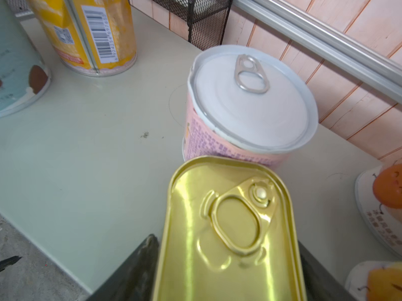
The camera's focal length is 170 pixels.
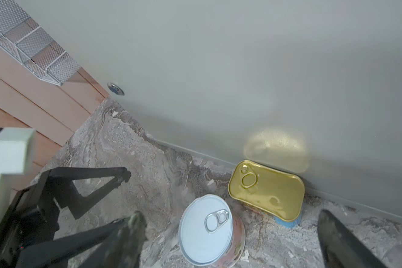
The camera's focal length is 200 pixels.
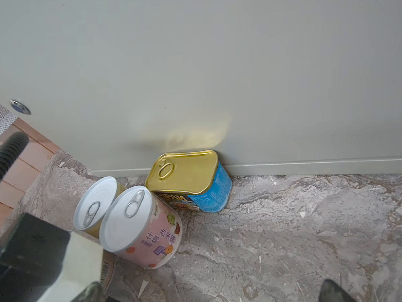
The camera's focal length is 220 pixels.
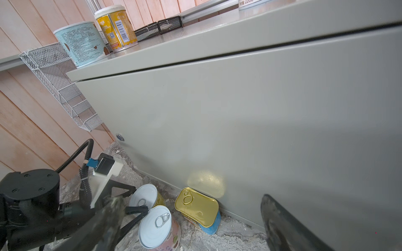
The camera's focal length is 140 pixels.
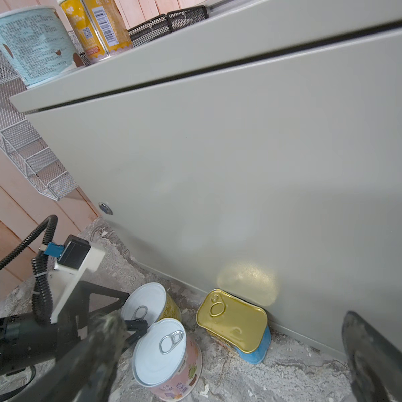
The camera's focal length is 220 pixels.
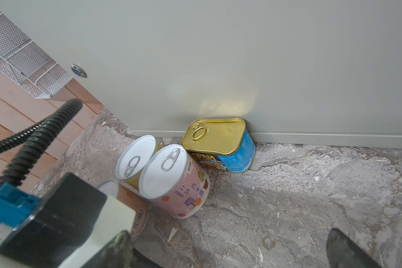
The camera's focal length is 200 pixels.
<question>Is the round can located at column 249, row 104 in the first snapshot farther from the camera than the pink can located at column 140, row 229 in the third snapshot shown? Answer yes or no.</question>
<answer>No</answer>
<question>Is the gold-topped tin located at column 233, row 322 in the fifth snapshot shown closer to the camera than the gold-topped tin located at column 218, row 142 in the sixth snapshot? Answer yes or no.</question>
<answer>No</answer>
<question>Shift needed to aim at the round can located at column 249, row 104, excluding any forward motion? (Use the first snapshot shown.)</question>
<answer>1.8cm to the right, then 6.7cm up</answer>
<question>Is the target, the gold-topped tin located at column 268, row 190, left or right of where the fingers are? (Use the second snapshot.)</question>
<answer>Right</answer>
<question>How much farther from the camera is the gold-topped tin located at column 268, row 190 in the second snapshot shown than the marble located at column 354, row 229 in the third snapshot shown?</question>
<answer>8.1cm</answer>
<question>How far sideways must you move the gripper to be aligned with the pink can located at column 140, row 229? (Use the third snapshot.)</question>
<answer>6.8cm to the left</answer>
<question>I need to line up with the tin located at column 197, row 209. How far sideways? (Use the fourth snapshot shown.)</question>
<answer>1.6cm to the right</answer>
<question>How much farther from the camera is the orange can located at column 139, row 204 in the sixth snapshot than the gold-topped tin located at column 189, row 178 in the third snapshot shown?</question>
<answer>4.5cm</answer>
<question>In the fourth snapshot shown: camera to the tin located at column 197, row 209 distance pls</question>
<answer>30.7cm</answer>
